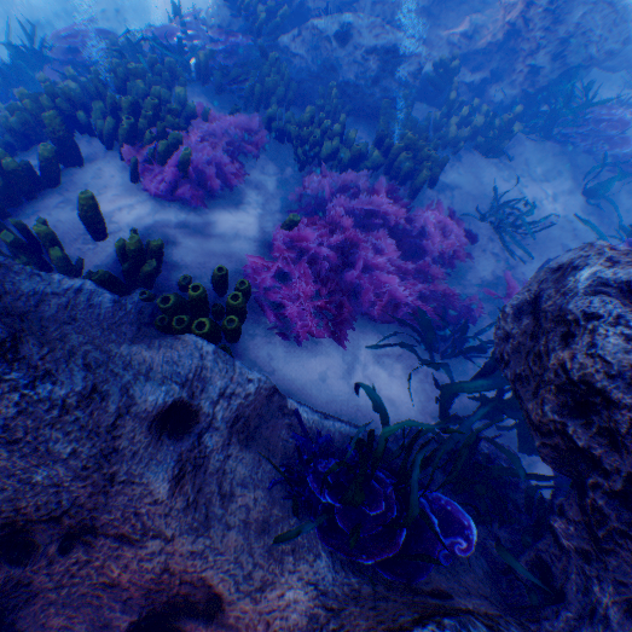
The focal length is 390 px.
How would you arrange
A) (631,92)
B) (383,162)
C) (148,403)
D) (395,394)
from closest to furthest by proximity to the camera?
(148,403), (395,394), (383,162), (631,92)

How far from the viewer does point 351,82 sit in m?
7.32

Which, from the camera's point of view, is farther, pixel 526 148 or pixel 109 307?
pixel 526 148

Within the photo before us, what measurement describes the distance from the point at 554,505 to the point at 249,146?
19.3 ft

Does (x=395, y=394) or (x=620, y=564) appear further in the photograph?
(x=395, y=394)

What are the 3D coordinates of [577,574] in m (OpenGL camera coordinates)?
(1.75, -1.73, -2.67)

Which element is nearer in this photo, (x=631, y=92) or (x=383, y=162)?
(x=383, y=162)

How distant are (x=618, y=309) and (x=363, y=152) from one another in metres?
5.17

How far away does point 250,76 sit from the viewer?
6.92 m

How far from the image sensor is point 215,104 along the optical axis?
7103 millimetres

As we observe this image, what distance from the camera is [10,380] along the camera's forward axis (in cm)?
225

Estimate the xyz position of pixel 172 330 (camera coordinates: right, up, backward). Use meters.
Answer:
(-1.40, -0.13, -3.77)

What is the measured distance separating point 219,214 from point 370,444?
359cm

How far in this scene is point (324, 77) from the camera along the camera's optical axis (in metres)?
7.43

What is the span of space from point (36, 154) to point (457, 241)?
6639 mm

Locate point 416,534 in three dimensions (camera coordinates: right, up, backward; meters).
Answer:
(0.77, -1.66, -3.02)

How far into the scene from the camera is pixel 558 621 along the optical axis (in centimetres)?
254

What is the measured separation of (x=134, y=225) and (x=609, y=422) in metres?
4.77

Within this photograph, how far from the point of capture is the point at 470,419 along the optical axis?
3.28 metres

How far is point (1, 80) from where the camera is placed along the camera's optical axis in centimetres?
749

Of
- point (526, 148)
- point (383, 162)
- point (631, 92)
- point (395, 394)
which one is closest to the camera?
point (395, 394)

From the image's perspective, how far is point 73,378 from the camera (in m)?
2.49

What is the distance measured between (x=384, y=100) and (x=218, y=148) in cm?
345
